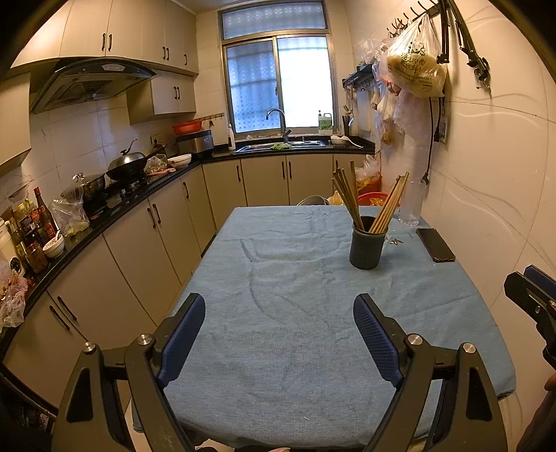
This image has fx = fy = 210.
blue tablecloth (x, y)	<299, 313>
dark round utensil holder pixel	<367, 248>
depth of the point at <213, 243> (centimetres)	59.9
